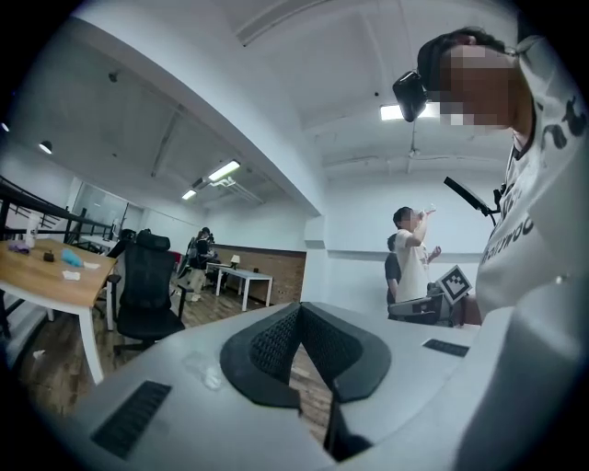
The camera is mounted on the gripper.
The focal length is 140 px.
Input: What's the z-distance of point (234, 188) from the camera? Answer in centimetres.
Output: 336.6
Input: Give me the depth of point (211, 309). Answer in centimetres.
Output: 218.0
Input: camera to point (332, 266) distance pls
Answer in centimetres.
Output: 265.6
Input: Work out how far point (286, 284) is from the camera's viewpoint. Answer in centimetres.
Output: 306.7
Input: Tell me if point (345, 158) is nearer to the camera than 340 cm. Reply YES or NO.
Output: YES.
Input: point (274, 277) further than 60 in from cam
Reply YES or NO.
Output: YES.
